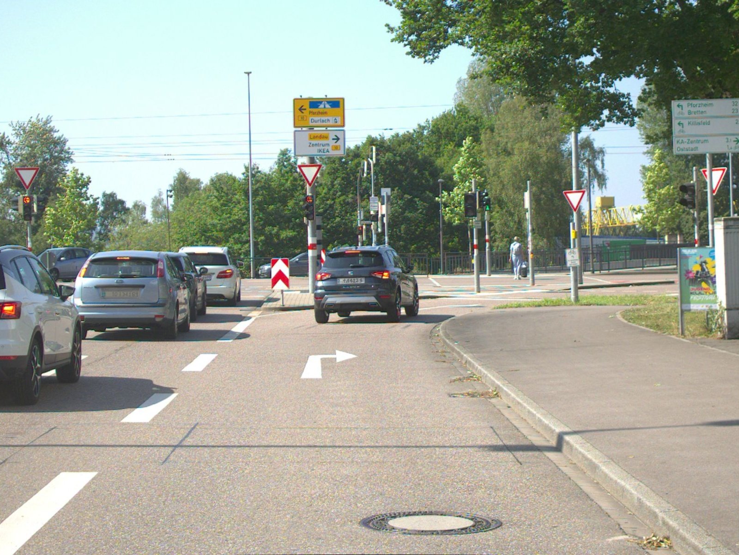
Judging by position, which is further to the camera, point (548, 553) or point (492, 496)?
point (492, 496)

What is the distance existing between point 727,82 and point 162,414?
12893 mm

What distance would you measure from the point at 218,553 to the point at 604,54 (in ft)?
61.9

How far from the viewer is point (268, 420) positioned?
1421cm

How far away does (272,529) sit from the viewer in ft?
28.5

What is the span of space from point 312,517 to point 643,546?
77.2 inches

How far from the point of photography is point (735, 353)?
19.2 metres

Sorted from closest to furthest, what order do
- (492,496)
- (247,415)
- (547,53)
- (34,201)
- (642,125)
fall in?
1. (492,496)
2. (247,415)
3. (547,53)
4. (642,125)
5. (34,201)

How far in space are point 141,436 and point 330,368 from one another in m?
7.33

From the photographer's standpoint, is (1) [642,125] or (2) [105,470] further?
(1) [642,125]

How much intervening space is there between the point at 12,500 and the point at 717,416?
592 centimetres

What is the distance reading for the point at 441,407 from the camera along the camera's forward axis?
15.4m

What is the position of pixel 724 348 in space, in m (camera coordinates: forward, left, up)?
(20.02, -4.48, -0.88)

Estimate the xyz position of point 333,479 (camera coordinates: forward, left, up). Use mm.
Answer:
(10557, 241, -1334)

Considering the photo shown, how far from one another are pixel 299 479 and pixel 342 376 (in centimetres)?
829

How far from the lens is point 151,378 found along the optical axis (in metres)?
18.6

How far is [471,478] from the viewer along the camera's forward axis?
10592 mm

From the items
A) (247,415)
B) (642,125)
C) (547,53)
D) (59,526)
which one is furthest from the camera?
(642,125)

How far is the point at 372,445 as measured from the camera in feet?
40.6

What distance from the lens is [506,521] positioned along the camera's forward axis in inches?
352

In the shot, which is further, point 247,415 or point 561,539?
point 247,415

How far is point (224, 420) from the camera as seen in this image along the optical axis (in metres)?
14.2

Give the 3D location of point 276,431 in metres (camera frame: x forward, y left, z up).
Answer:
(13.32, 0.78, -1.28)
